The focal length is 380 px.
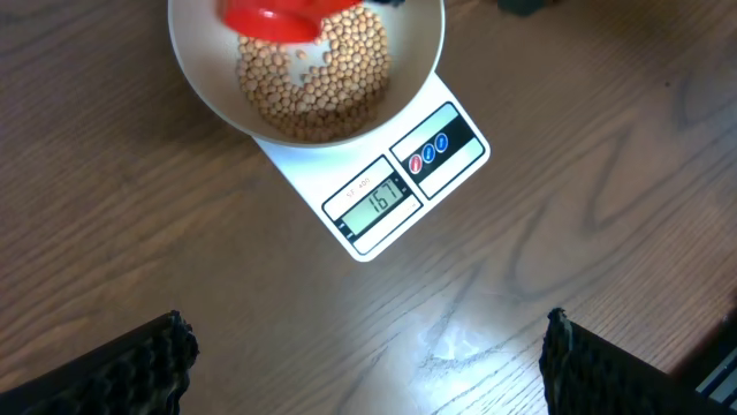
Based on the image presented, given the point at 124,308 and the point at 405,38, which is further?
the point at 124,308

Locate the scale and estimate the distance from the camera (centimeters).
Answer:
(443, 144), 31.7 centimeters

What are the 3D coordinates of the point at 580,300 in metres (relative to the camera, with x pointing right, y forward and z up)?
(0.190, 0.337, -0.084)

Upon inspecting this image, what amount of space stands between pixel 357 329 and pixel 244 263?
11.0 cm

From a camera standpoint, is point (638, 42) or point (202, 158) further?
point (638, 42)

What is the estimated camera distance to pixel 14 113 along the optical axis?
305 mm

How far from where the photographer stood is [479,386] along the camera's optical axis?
32.5cm

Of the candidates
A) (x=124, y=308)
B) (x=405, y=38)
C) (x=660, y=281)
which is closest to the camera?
(x=405, y=38)

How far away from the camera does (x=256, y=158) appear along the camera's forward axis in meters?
0.32

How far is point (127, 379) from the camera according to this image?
0.07 meters

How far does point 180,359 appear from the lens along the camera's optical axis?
94 millimetres

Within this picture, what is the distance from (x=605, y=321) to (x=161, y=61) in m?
0.45

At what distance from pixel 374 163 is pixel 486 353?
19.2cm

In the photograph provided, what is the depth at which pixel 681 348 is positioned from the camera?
342 mm

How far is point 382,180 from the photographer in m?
0.31

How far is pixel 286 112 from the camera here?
27.9 centimetres

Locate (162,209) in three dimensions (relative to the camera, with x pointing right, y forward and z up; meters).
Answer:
(-0.174, 0.310, -0.001)

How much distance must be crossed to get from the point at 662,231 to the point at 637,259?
0.04 meters

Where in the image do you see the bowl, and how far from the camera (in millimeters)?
[419,58], 253 millimeters
